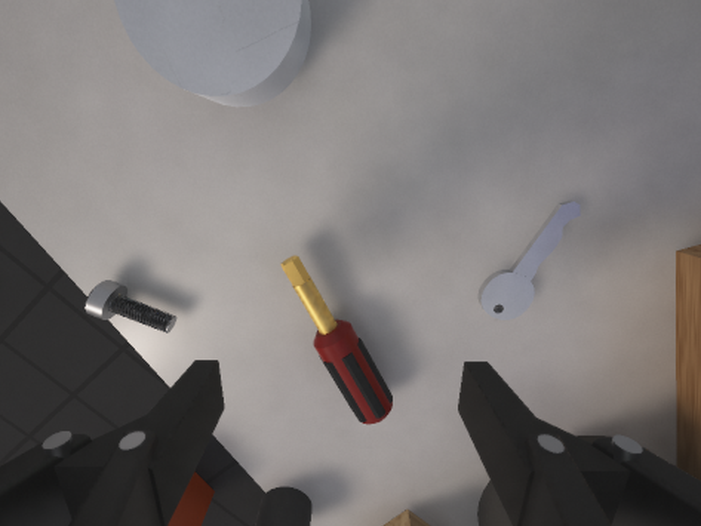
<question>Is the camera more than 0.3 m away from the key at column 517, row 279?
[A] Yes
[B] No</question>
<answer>B</answer>
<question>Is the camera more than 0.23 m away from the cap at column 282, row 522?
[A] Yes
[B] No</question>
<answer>B</answer>
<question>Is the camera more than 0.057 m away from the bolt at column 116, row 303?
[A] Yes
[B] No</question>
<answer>A</answer>
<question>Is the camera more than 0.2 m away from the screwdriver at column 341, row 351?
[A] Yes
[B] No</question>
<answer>B</answer>
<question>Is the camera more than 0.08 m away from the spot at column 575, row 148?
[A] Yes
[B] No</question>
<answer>A</answer>
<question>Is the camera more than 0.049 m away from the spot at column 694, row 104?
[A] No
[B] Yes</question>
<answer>B</answer>
